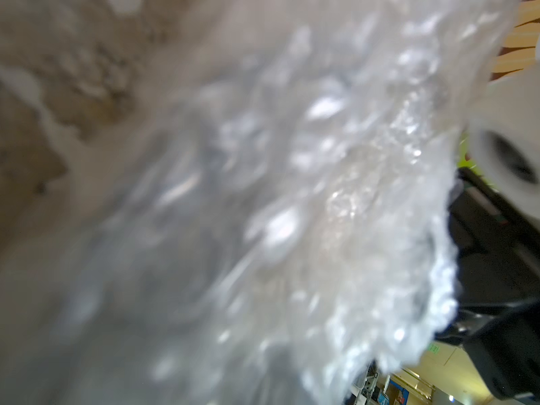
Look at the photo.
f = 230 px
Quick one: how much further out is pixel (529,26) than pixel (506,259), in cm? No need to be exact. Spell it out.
Twenty-eight centimetres
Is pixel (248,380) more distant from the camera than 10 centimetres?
No
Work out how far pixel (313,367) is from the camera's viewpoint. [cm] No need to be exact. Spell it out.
Six centimetres
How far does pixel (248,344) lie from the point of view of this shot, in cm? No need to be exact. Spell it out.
Six centimetres
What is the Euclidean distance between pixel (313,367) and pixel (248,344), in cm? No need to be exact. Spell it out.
Two centimetres
